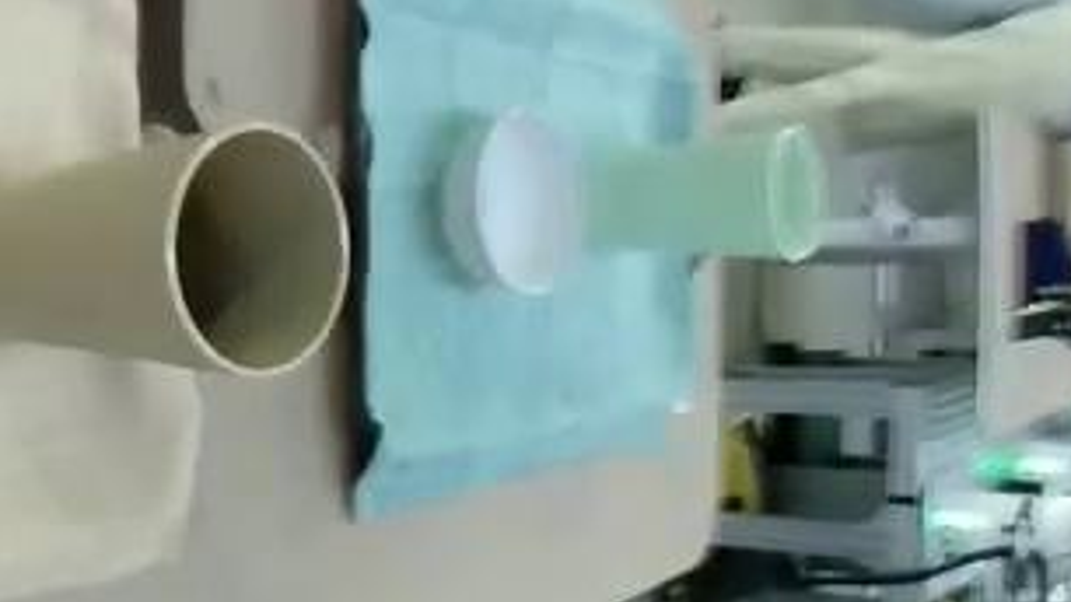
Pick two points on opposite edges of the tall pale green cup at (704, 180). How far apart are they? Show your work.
Real size ≈ 7.4 cm
Edge pixels: (702, 140), (709, 252)
Apparent size = √((709 - 702)² + (252 - 140)²) = 112 px
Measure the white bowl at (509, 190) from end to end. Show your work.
Real size ≈ 10.5 cm
Edge pixels: (514, 113), (514, 288)
Apparent size = 288 - 113 = 175 px
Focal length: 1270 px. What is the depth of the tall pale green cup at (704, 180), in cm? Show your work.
Distance from the camera = focal length · real size / apparent size = 1270 · 7.4 / 112 = 83.9 cm
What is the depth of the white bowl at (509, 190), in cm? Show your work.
Distance from the camera = focal length · real size / apparent size = 1270 · 10.5 / 175 = 76.2 cm
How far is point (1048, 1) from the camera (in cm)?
373.5
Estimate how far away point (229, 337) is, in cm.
46.9
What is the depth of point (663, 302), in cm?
98.5
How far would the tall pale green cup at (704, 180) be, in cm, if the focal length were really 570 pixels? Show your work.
Distance from the camera = focal length · real size / apparent size = 570 · 7.4 / 112 = 37.7 cm
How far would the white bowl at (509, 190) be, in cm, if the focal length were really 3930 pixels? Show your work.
Distance from the camera = focal length · real size / apparent size = 3930 · 10.5 / 175 = 235.8 cm
